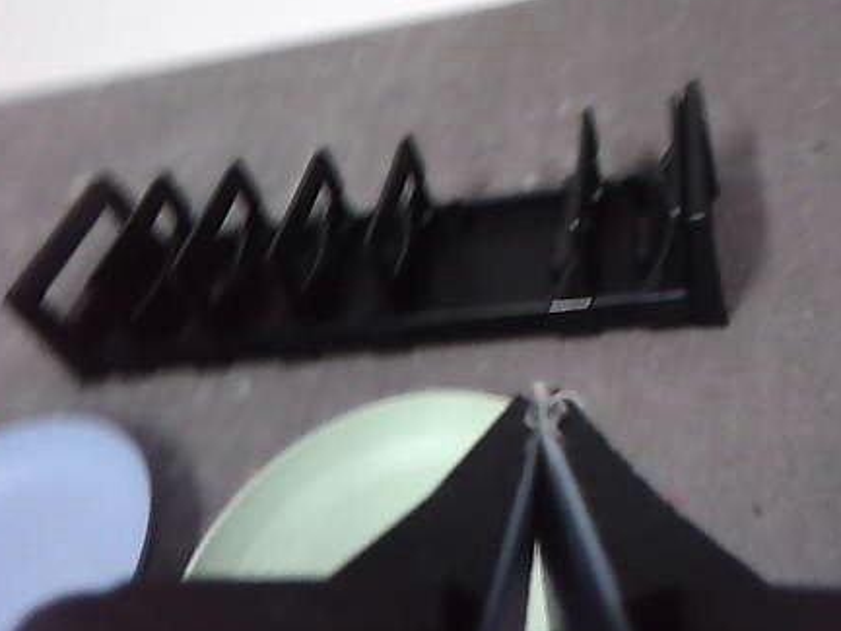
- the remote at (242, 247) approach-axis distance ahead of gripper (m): no remote visible
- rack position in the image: (379, 251)
